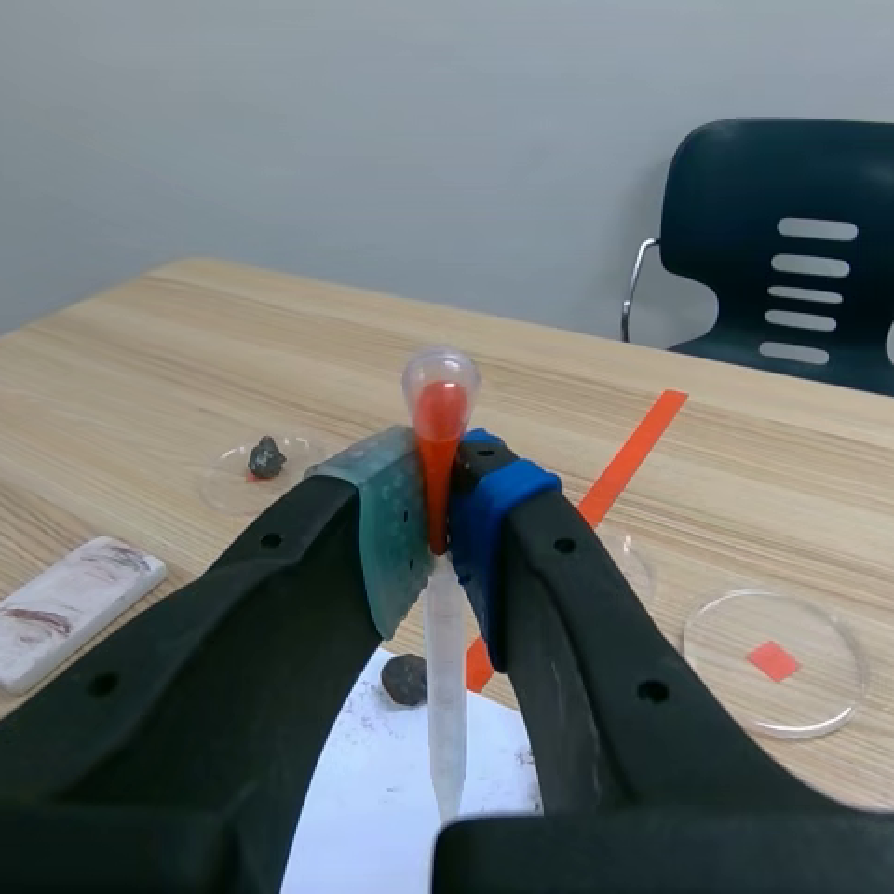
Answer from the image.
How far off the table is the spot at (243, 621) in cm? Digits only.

26.5

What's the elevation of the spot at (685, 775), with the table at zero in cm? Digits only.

26.2

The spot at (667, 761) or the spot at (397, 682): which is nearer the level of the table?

spot at (397, 682)

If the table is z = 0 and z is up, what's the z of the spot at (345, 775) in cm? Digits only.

0.0

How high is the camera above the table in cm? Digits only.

31.8

